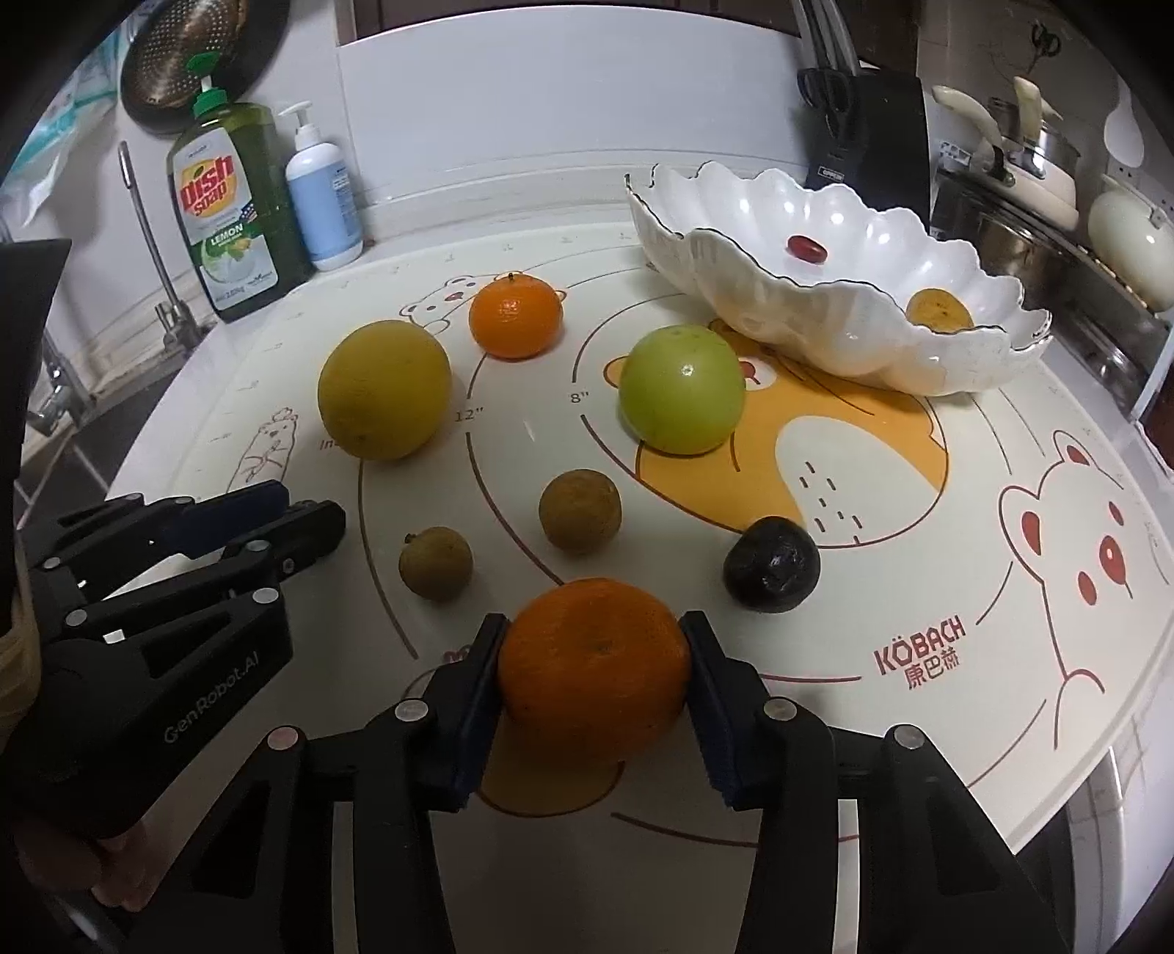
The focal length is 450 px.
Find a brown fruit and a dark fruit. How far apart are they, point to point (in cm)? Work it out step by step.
Brown fruit: pixel (580, 511), depth ≈ 13.4 cm
Dark fruit: pixel (772, 564), depth ≈ 11.9 cm
Offset across the image ≈ 5.6 cm
Depth offset = 13.4 − 11.9 = 1.5 cm
Straight-line distance = √(offset across the image² + depth offset²) = √(5.6² + 1.5²) = 5.8 cm
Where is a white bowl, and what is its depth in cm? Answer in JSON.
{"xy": [715, 233], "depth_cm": 14.8}
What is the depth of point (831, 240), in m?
0.291
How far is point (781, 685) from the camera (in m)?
0.116
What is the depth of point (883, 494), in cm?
15.9
